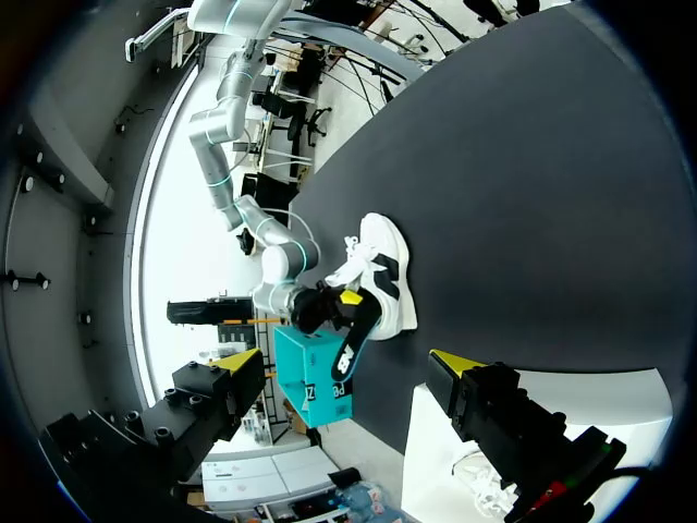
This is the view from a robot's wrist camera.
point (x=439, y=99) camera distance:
39.0cm
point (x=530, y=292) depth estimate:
26.1cm
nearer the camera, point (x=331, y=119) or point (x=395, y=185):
point (x=395, y=185)
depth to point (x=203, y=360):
274.6cm
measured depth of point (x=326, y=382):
63.8cm
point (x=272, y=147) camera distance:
362.0cm
